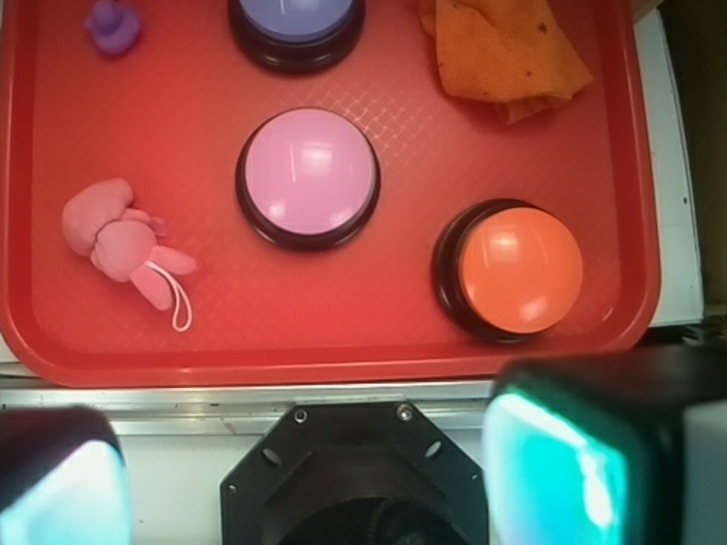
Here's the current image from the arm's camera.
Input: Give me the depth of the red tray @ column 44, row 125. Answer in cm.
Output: 29.4
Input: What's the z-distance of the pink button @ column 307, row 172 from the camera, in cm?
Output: 26.3
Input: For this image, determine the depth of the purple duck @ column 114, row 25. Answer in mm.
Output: 282
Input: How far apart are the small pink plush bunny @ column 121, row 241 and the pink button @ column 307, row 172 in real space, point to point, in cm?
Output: 10.7
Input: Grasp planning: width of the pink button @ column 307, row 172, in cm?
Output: 7.6
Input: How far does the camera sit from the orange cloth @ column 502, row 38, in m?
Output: 0.276
